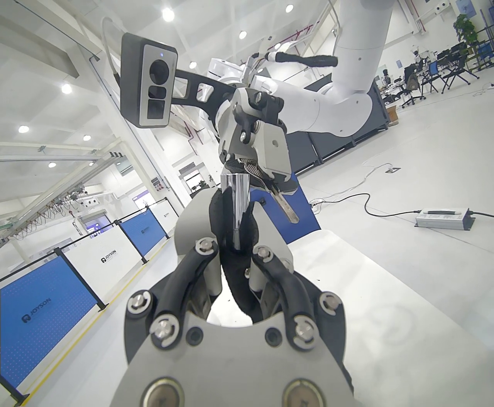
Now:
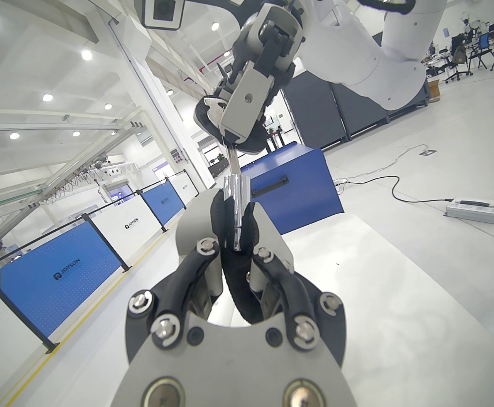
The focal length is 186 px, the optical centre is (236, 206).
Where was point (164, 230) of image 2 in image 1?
[145, 261]
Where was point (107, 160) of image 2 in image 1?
[84, 191]
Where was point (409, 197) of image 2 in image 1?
[380, 212]
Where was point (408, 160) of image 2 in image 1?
[375, 178]
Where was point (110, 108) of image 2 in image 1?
[89, 140]
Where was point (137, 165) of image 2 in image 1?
[116, 195]
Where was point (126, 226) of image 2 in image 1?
[103, 260]
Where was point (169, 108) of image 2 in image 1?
[149, 138]
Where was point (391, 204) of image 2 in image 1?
[365, 219]
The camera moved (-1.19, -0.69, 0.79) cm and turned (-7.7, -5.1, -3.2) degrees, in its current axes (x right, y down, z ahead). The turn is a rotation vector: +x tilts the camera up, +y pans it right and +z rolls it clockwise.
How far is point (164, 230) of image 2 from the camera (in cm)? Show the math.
Same point in image 1: (145, 261)
Lens distortion: small
With the camera's turn undone = (145, 261) rotated by (7.7, 5.1, 3.2) degrees = (165, 229)
Shift in x = 165 − 164 = 1 px, too small to triangulate
Depth by eye ≈ 447.3 cm
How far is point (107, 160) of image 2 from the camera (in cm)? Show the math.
Same point in image 1: (84, 191)
Lens distortion: too large to triangulate
Depth by eye ≈ 700.5 cm
